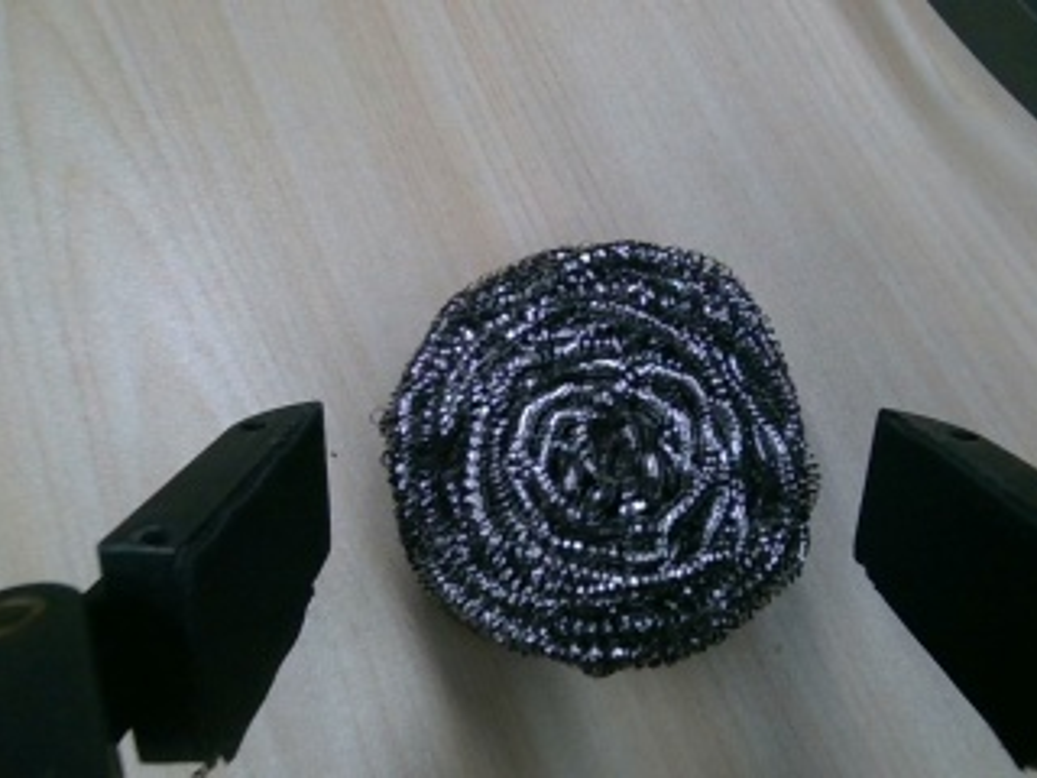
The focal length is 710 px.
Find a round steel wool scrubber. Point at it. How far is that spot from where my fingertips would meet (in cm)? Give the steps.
Where the fingertips would meet: pixel (579, 429), depth ≈ 11.2 cm
Round steel wool scrubber: pixel (604, 468), depth ≈ 8.7 cm
Ahead = object depth − fingertip depth = 8.7 − 11.2 = -2.5 cm
Right of the fingertips ≈ 0.1 cm
Down from the fingertips ≈ 0.3 cm
Total distance = √(ahead² + right² + down²) = √((-2.5)² + 0.1² + 0.3²) = 2.5 cm
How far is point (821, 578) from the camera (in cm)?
12.2
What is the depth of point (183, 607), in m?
0.061
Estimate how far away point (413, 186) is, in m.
0.134
